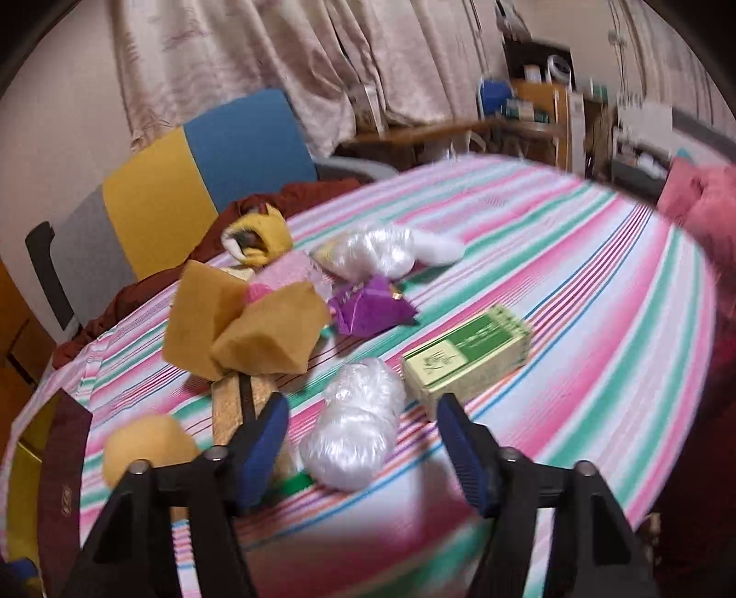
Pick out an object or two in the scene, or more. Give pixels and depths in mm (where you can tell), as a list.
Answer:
- purple packet (368, 308): 193 mm
- green box (464, 364): 136 mm
- crumpled clear plastic bag (359, 433)
- rounded yellow sponge (147, 446): 101 mm

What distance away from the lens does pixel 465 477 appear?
79mm

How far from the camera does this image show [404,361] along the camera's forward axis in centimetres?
14.8

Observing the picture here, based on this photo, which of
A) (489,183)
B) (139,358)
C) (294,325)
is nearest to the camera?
(294,325)

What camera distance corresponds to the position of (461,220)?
0.306 metres

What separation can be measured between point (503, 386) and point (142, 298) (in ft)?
1.825

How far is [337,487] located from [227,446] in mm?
70

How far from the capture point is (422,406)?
0.150 m

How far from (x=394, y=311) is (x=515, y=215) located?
0.749 feet

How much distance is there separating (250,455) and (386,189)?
45.5 cm

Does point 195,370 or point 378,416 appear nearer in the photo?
point 378,416

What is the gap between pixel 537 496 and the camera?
0.173 feet

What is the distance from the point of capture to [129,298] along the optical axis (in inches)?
15.69

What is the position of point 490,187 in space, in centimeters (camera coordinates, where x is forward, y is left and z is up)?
(36.6, -19.7, 20.5)

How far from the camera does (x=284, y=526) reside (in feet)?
0.388

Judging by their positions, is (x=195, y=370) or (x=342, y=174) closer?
(x=195, y=370)

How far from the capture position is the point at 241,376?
183 millimetres

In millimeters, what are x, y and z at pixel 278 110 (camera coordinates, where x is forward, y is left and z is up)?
(765, 292, 746)
